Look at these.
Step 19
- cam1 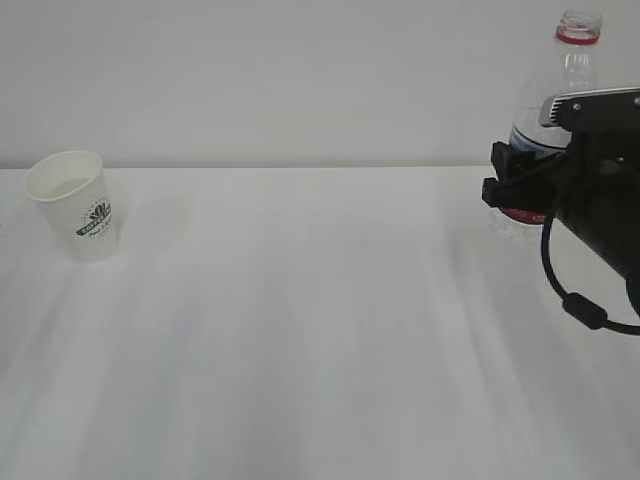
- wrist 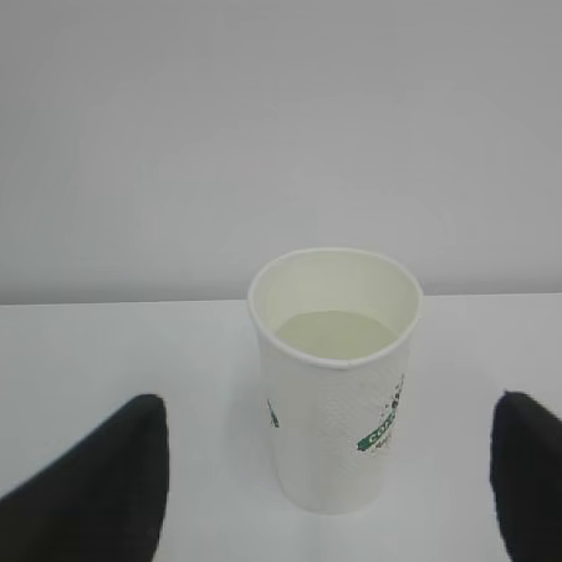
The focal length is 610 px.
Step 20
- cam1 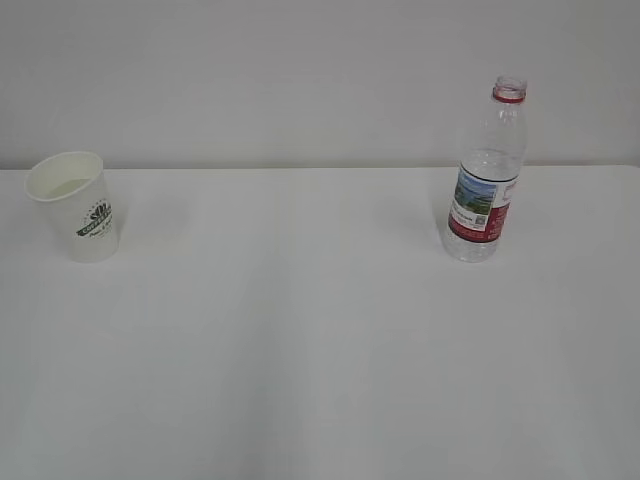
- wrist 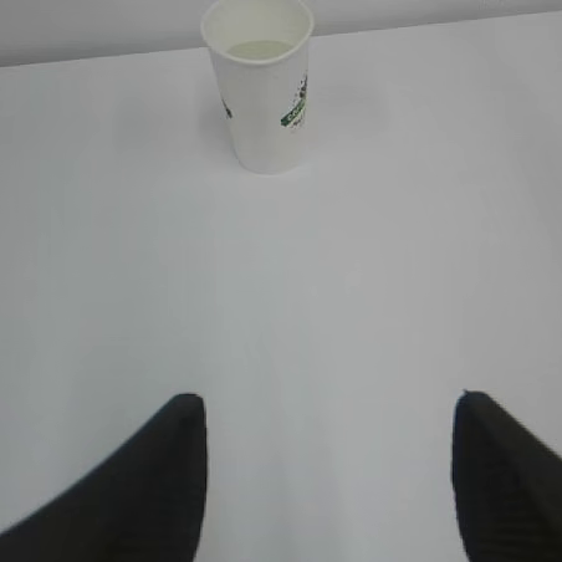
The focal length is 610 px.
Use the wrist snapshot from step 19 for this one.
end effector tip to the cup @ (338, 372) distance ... 5 inches
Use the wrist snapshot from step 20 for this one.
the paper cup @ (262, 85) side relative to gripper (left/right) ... left
